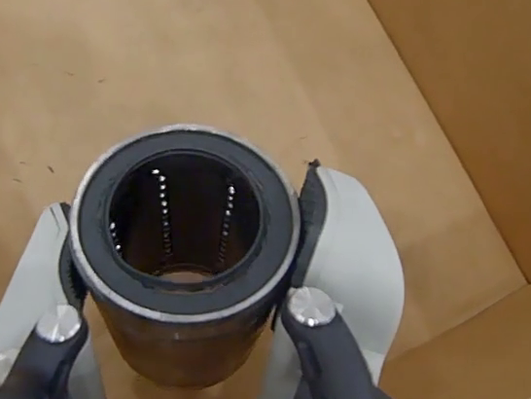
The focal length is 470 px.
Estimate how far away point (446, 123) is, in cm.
18.4
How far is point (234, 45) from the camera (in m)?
0.193
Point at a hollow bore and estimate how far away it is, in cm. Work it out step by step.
Position in the image: (179, 344)
Edge pixels: (96, 300), (296, 199)
Size in pixels = sqrt((296 - 96)**2 + (300 - 199)**2) = 224 px
Physical size ~ 5.0 cm
Distance = focal length * physical size / size in pixels = 470 * 5.0 / 224 = 10.5 cm
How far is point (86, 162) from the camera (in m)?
0.185
